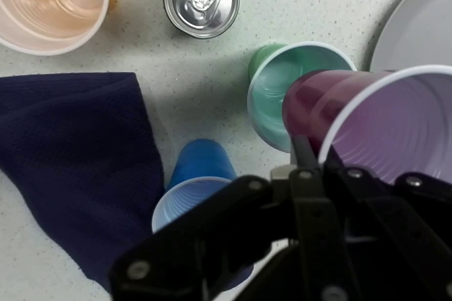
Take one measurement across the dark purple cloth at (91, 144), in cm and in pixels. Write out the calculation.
Actual span ≈ 16.2 cm
Edges: (24, 197), (144, 104)
Apparent span = √((144 - 24)² + (197 - 104)²) = 152 px
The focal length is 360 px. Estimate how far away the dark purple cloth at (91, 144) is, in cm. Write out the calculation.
Depth = focal length · actual span / apparent span = 360 · 16.2 / 152 = 38.4 cm
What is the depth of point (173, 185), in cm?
31.7
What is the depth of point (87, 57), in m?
0.356
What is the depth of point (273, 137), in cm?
29.2
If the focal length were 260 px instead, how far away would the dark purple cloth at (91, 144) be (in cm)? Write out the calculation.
Depth = focal length · actual span / apparent span = 260 · 16.2 / 152 = 27.7 cm
